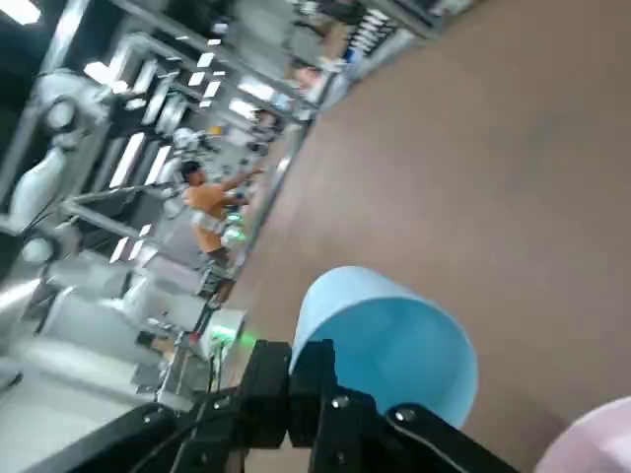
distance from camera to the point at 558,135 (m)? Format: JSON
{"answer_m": 0.35}
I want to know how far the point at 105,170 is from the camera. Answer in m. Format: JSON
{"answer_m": 4.10}
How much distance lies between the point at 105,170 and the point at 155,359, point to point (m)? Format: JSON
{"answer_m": 2.43}
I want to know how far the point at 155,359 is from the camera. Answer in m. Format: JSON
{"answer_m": 4.89}
